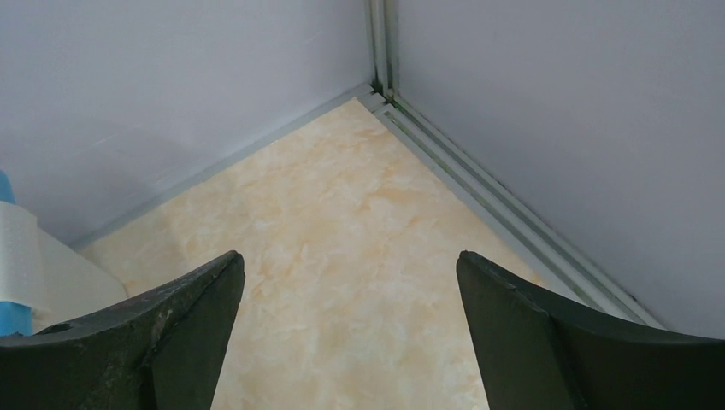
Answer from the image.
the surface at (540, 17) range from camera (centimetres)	29.7
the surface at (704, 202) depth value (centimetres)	26.6
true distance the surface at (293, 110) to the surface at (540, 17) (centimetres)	32.9
